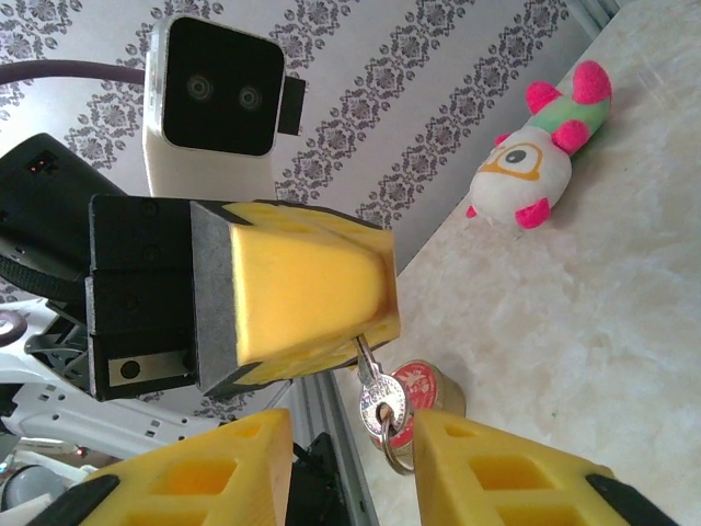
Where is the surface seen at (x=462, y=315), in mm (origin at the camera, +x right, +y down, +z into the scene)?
(131, 55, 505)

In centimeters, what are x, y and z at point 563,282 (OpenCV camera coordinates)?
(20.4, 1.4, 41.1)

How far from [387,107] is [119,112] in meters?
0.392

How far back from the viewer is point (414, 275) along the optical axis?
25.74 inches

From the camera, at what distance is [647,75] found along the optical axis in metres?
0.494

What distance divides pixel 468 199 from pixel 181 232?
0.577 metres

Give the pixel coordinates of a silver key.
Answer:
(380, 397)

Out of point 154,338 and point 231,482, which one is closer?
point 231,482

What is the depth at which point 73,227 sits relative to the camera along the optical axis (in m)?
0.189

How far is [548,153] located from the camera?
0.453 metres

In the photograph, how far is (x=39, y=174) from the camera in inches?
7.19

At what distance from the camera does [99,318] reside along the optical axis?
132mm

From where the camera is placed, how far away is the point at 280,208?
14.1 centimetres

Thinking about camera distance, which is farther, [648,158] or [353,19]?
[353,19]

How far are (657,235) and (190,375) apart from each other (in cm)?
38.3

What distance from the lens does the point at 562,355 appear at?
0.365m

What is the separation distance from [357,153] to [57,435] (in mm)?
532
